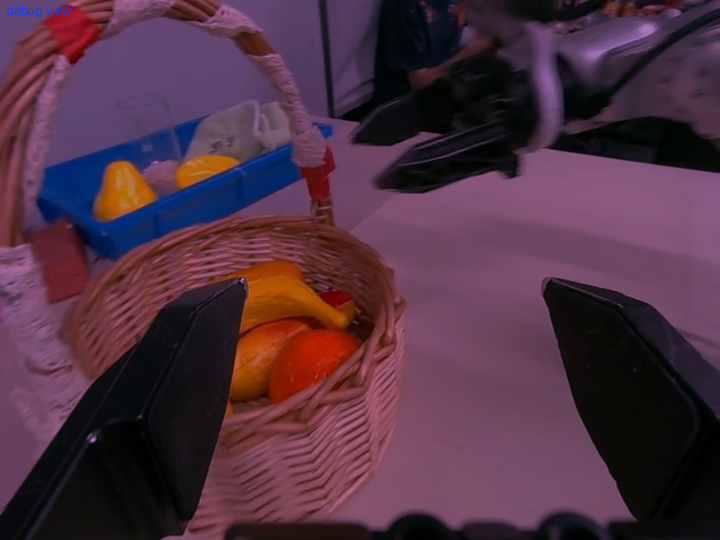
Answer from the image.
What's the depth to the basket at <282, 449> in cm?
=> Somewhere near 20.3cm.
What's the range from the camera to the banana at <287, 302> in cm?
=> 29.7cm, roughly.
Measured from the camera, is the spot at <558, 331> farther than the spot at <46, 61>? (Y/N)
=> N.
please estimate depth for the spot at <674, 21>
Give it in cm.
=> Depth: 24.8cm.
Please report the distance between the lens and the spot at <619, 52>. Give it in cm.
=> I'd estimate 25.0cm.
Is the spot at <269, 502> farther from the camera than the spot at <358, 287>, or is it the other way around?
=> My answer is the spot at <358, 287>.
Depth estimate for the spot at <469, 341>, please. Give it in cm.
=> The camera is 35.7cm from the spot at <469, 341>.
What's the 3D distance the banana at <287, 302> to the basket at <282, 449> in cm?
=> approx 11.2cm
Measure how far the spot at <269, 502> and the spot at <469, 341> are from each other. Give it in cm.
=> Estimated: 20.0cm.
